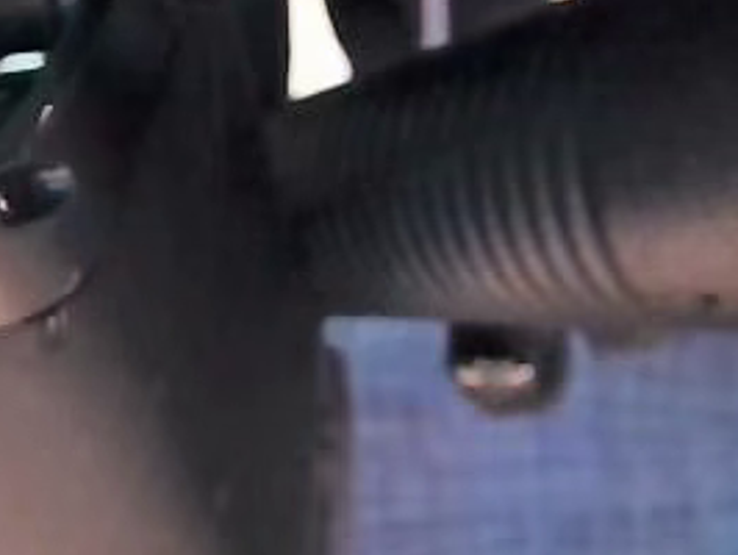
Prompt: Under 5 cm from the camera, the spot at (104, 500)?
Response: No

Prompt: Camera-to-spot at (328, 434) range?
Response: ~10.5 cm

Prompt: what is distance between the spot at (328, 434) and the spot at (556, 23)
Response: ~5.7 cm

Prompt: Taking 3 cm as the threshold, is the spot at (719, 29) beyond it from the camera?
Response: Yes

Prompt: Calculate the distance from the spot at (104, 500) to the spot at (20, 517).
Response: ~0.8 cm

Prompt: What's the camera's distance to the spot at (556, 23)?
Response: ~7.4 cm

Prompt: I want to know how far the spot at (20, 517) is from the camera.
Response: ~7.7 cm

